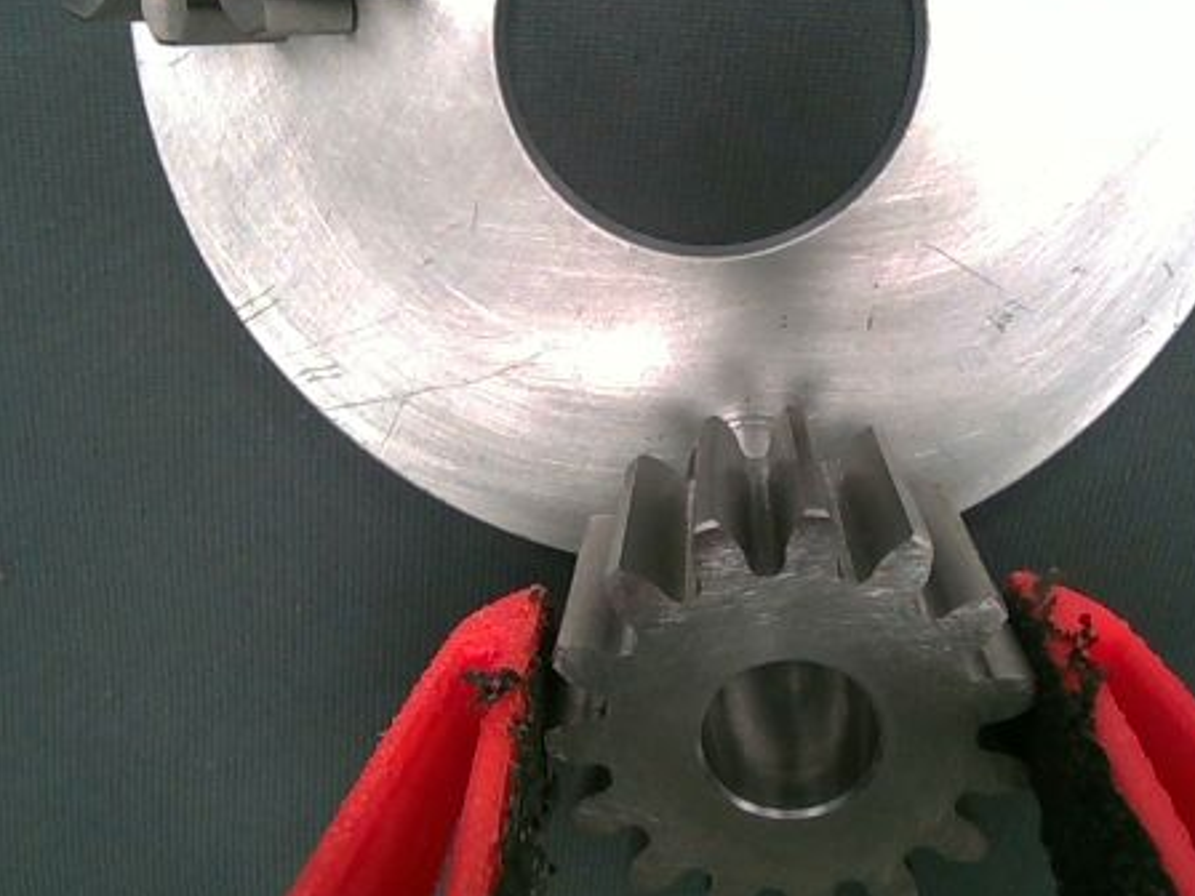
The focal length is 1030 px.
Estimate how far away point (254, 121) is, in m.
0.12
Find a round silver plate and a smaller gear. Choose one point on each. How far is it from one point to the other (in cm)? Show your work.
Round silver plate: pixel (505, 345), depth ~ 13.1 cm
Smaller gear: pixel (790, 657), depth ~ 8.0 cm
Difference in the image plane ~ 4.0 cm
Depth difference = 13.1 - 8.0 = 5.1 cm
Total distance = sqrt(difference in the image plane**2 + depth difference**2) = sqrt(4.0**2 + 5.1**2) = 6.5 cm
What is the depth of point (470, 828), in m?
0.07
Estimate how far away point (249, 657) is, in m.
0.15
